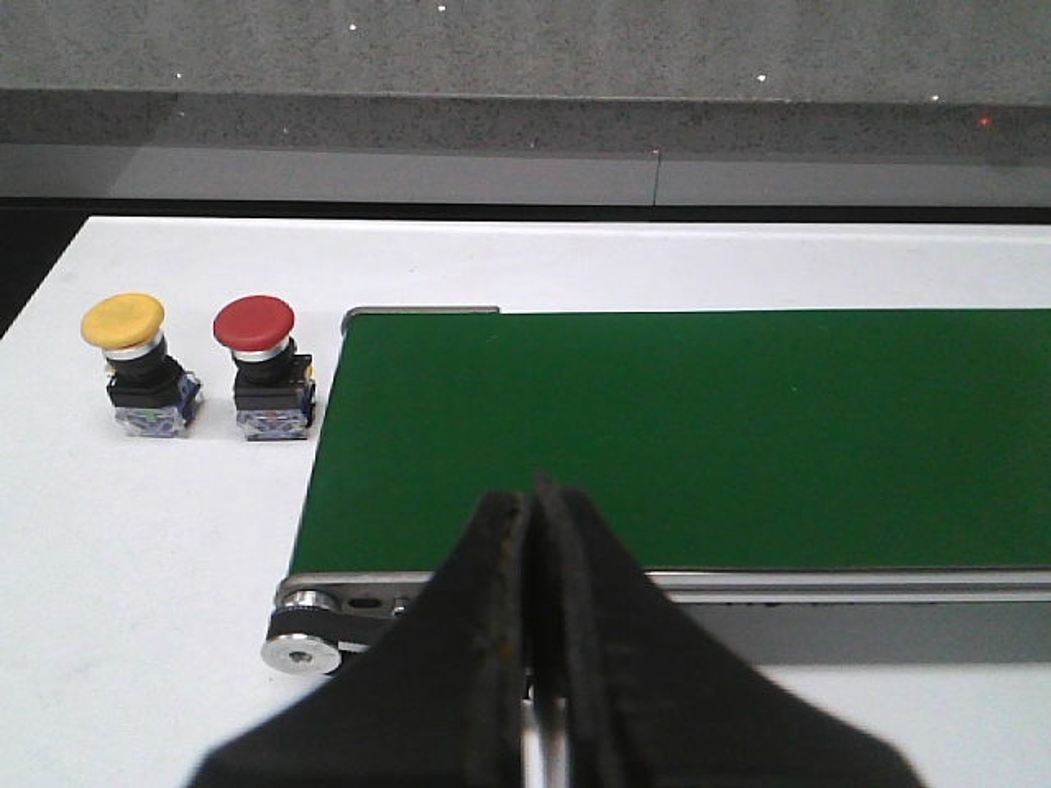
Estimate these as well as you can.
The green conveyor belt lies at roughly 346 millimetres from the camera.
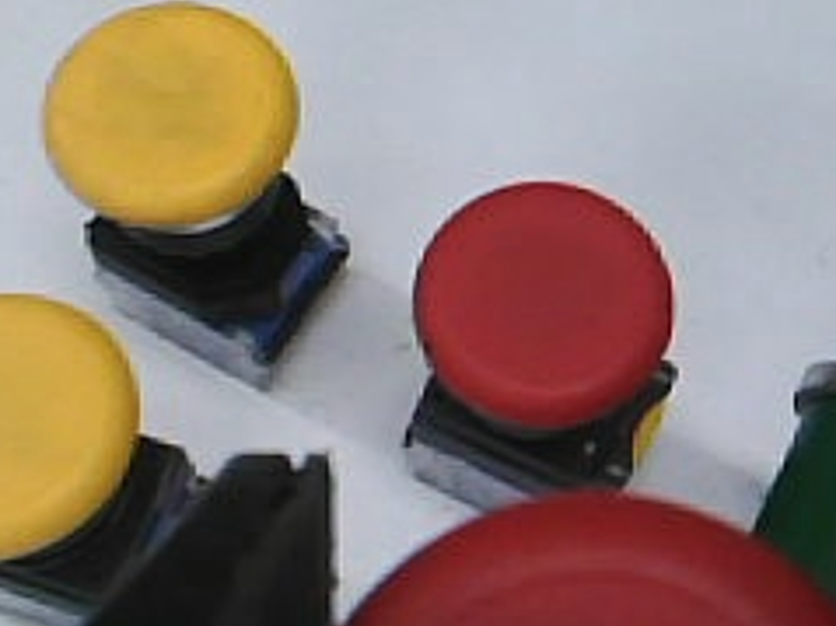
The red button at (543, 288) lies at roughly 249 millimetres from the camera.
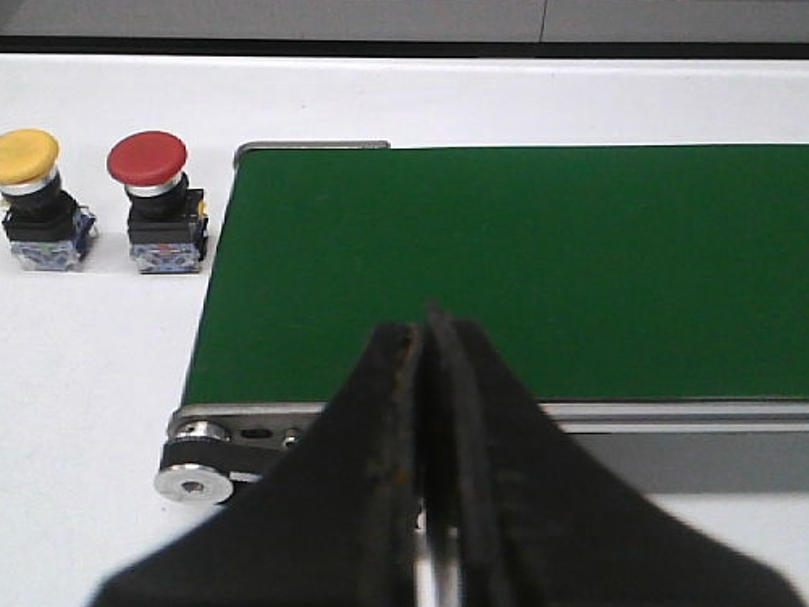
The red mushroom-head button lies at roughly 394 millimetres from the camera.
